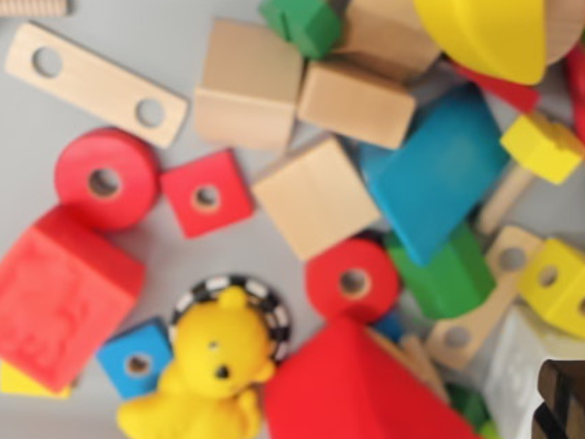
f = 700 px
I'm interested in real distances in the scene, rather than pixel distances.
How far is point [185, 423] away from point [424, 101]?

18.7 centimetres

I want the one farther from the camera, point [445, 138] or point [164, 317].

Point [164, 317]

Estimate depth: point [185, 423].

33.9 centimetres

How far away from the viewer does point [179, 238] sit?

34.6 centimetres

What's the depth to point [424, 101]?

32.5 centimetres

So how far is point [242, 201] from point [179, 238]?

3.9 centimetres

